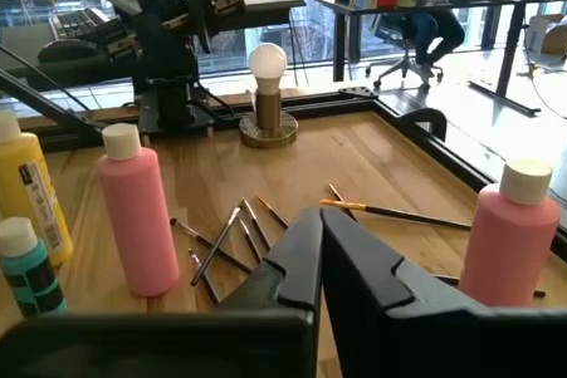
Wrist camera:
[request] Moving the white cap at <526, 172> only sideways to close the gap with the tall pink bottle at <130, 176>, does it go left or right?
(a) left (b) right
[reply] (a)
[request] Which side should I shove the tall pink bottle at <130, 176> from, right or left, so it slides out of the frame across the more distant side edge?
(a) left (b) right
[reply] (a)
